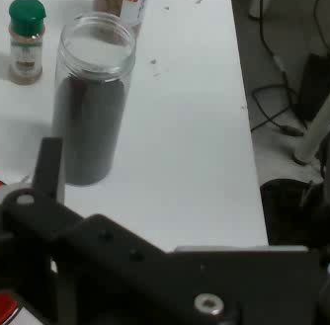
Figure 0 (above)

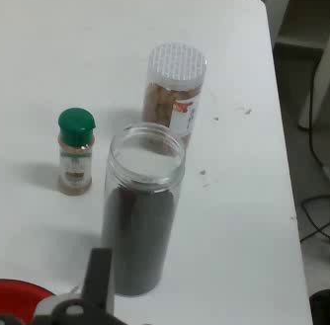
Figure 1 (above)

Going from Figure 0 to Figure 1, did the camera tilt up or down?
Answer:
up
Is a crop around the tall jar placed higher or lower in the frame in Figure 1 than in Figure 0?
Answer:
lower
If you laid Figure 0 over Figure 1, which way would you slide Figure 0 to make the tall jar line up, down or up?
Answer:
down
